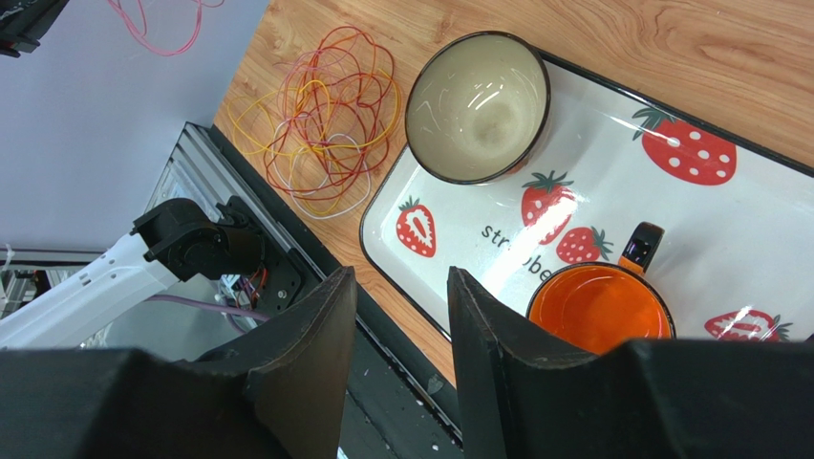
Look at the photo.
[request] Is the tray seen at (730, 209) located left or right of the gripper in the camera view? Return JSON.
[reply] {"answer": "right"}
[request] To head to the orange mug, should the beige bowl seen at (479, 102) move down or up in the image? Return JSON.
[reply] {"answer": "down"}
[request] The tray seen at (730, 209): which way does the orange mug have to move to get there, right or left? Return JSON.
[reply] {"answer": "right"}
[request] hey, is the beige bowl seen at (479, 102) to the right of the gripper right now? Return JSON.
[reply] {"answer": true}
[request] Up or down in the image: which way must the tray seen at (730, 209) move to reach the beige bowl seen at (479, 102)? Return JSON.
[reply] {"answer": "up"}
